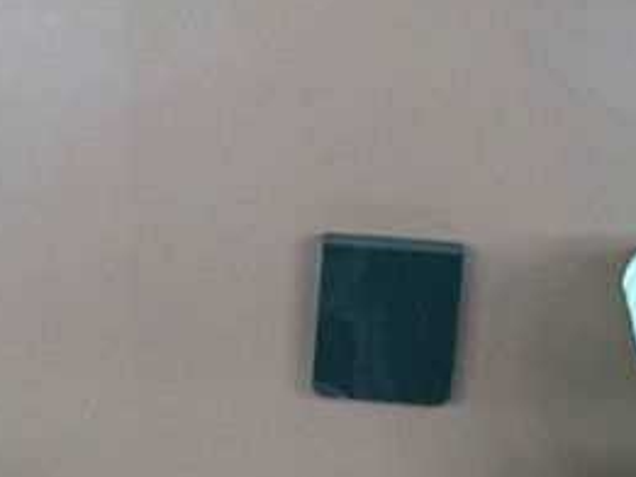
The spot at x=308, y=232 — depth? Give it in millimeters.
Somewhere near 489 millimeters.
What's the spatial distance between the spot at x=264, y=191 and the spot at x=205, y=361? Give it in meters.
Straight line: 0.096 meters.
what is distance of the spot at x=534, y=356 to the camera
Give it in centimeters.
Depth: 49.1 centimeters.
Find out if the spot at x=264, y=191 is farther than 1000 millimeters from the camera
nope
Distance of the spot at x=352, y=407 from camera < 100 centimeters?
yep
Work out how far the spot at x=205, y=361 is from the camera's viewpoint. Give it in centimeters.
Estimated at 49.8 centimeters.
